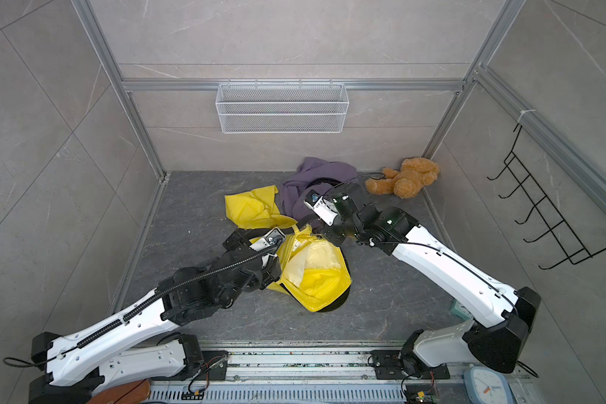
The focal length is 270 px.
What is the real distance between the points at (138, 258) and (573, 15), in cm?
139.9
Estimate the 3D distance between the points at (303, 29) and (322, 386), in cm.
101.4
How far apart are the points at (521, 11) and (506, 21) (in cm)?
3.4
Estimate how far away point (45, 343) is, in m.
0.42
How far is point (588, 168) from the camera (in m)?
0.57
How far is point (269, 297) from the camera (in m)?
0.88
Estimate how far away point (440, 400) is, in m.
0.70
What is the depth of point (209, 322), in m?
0.83
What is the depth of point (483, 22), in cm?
80.7
